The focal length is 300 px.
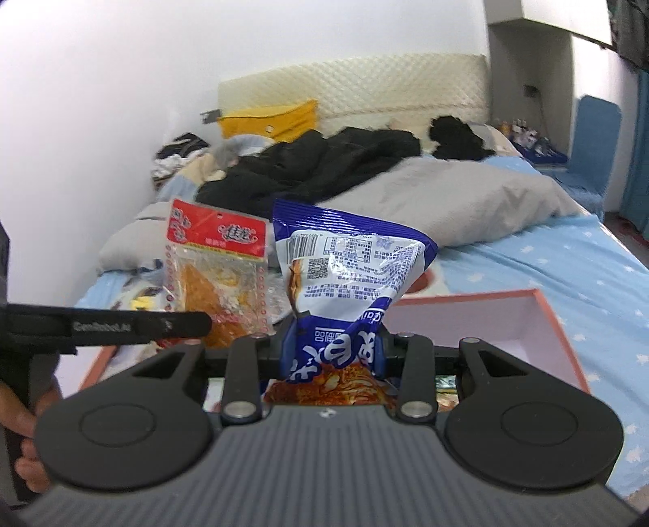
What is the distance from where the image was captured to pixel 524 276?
22.71 inches

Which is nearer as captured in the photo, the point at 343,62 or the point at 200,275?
the point at 200,275

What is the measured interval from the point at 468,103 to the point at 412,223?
4.972 feet

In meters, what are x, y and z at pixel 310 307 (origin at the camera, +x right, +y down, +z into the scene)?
(-0.008, 0.025, 0.133)

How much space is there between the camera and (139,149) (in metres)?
1.61

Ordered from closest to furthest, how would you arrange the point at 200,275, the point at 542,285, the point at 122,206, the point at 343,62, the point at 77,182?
the point at 200,275 → the point at 542,285 → the point at 77,182 → the point at 122,206 → the point at 343,62

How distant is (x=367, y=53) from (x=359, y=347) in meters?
2.03

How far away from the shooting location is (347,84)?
170.4 centimetres

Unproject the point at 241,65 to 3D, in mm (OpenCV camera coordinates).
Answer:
(-610, -1283, 1741)

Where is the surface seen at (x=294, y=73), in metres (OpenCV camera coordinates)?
(-0.224, -1.138, 1.688)

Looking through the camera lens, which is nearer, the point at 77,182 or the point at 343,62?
the point at 77,182

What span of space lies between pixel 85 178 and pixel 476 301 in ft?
5.75

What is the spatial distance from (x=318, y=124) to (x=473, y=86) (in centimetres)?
107.8

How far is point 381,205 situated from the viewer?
771mm

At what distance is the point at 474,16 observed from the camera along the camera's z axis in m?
1.36

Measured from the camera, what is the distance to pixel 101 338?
0.350 ft

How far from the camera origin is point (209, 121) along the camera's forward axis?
1.97 metres

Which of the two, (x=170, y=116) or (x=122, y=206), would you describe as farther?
(x=170, y=116)

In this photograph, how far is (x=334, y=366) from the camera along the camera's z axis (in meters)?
0.12

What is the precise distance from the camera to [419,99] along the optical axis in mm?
1689

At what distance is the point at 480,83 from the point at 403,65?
0.53 meters

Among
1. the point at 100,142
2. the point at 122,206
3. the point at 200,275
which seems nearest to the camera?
the point at 200,275

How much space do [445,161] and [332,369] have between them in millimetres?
937
